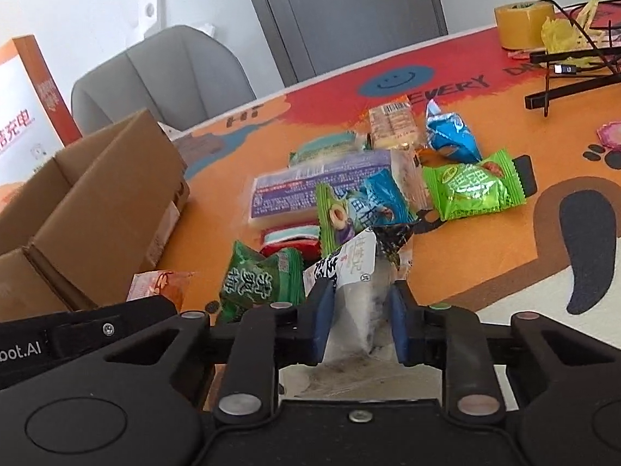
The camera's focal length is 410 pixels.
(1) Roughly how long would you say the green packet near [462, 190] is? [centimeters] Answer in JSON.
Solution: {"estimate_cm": 5.6}
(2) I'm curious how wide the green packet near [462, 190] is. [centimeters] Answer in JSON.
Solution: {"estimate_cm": 3.1}
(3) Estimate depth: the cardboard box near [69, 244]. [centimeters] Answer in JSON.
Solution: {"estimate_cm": 20.2}
